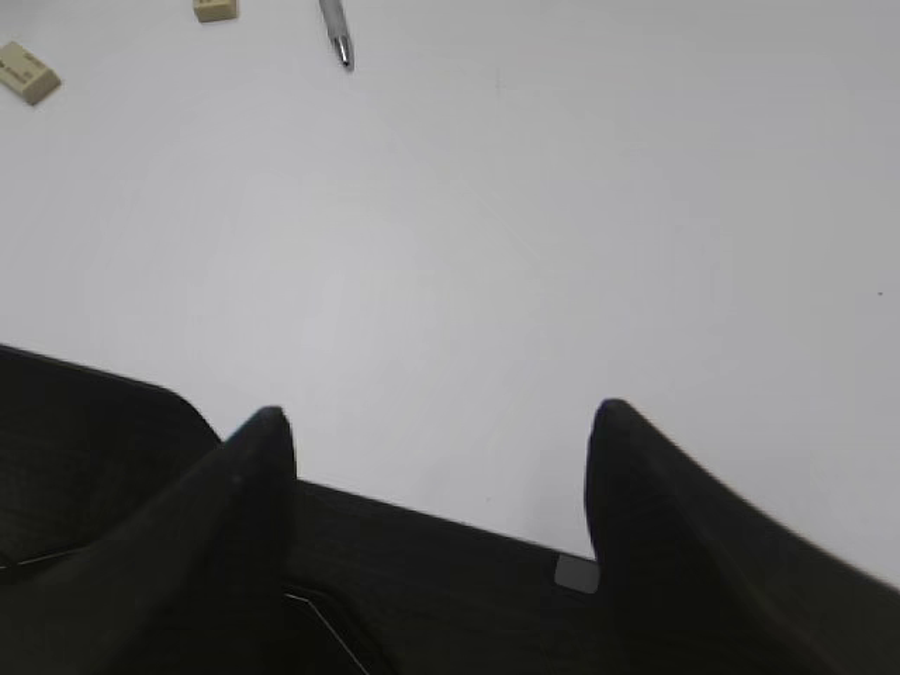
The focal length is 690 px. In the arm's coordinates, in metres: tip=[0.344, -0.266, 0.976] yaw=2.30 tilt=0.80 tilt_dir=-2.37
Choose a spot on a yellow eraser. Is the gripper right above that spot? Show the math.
Yellow eraser: pixel (26, 76)
Spot straight below the gripper: (458, 529)
Gap right in the picture ~ -0.224 m
Gap up in the picture ~ 0.234 m
Picture right, in the arm's axes = (cos(yaw), sin(yaw)) = (cos(2.30), sin(2.30)) = (-0.666, 0.746)
Picture up, in the arm's axes = (-sin(yaw), cos(yaw)) = (-0.746, -0.666)
Move = gap right * picture right + gap up * picture up = -0.224 * (-0.666, 0.746) + 0.234 * (-0.746, -0.666) = (-0.025, -0.323) m
New position = tip + move = (0.344, -0.266) + (-0.025, -0.323) = (0.319, -0.589) m
Distance to move = sqrt((-0.025)**2 + (-0.323)**2) = 0.324 m
Lined up (within 0.02 m)? 0.324 >= 0.02, so no
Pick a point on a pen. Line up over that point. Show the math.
Pen: pixel (345, 42)
Spot straight below the gripper: (458, 529)
Gap right in the picture ~ -0.056 m
Gap up in the picture ~ 0.260 m
Picture right, in the arm's axes = (cos(yaw), sin(yaw)) = (cos(2.30), sin(2.30)) = (-0.666, 0.746)
Picture up, in the arm's axes = (-sin(yaw), cos(yaw)) = (-0.746, -0.666)
Move = gap right * picture right + gap up * picture up = -0.056 * (-0.666, 0.746) + 0.260 * (-0.746, -0.666) = (-0.157, -0.215) m
New position = tip + move = (0.344, -0.266) + (-0.157, -0.215) = (0.187, -0.481) m
Distance to move = sqrt((-0.157)**2 + (-0.215)**2) = 0.266 m
Lined up already (within 0.02 m)? 0.266 >= 0.02, so no
